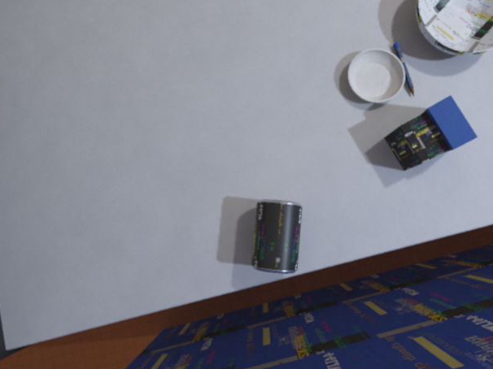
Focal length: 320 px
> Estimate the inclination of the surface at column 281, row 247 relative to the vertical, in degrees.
78 deg
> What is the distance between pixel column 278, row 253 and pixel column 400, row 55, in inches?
16 inches
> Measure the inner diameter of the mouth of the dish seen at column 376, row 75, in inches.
4 inches
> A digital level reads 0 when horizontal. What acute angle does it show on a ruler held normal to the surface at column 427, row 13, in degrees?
62 deg
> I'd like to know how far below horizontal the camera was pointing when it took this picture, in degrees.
82 deg
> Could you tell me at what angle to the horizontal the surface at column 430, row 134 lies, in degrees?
0 deg
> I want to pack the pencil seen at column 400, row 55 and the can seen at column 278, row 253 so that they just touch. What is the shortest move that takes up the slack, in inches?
11 inches
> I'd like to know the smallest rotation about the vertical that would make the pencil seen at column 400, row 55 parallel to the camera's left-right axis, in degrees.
75 deg
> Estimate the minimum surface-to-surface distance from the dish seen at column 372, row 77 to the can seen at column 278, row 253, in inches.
9 inches
